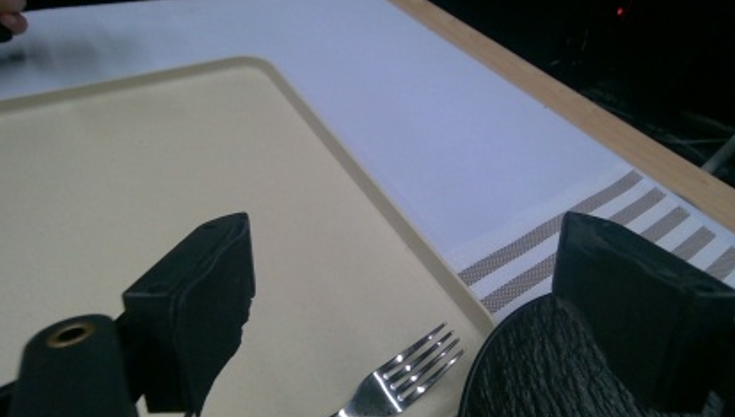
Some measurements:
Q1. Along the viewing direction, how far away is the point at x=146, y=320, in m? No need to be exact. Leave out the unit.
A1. 0.06

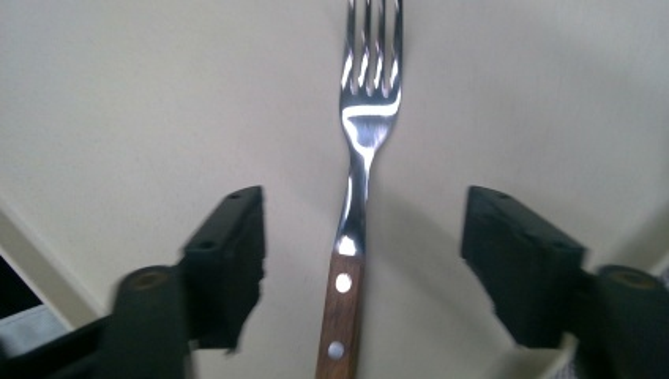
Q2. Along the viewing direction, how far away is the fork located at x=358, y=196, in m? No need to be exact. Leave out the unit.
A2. 0.14

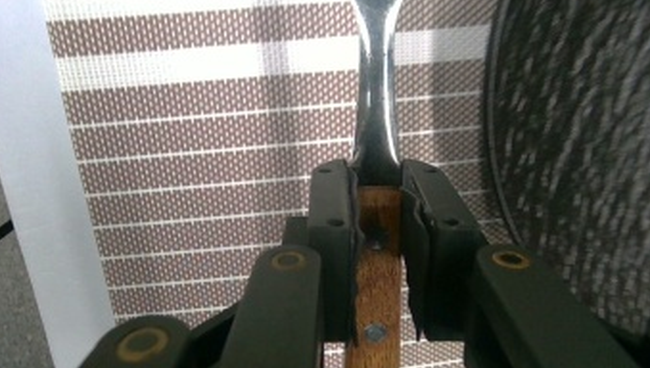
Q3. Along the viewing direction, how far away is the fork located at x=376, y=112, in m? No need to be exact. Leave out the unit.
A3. 0.10

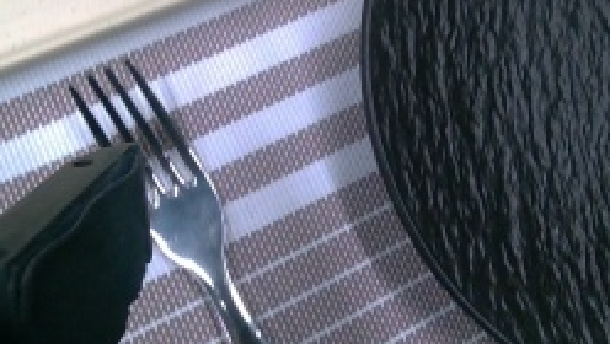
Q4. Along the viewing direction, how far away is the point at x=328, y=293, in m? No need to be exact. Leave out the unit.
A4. 0.17

